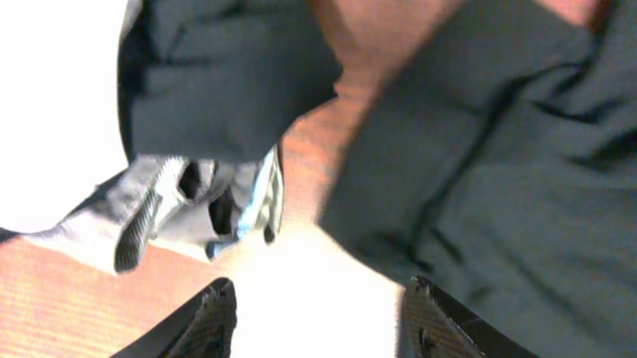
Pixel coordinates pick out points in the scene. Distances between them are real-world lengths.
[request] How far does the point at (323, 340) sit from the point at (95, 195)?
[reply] 0.174 metres
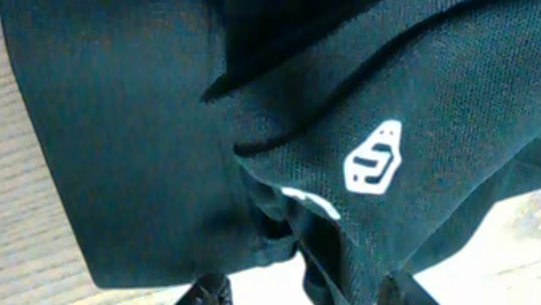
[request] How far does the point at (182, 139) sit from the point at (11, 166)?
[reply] 0.060 metres
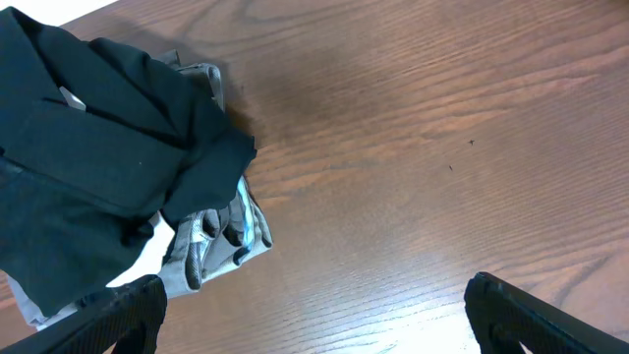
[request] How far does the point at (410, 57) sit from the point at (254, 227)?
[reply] 0.271 metres
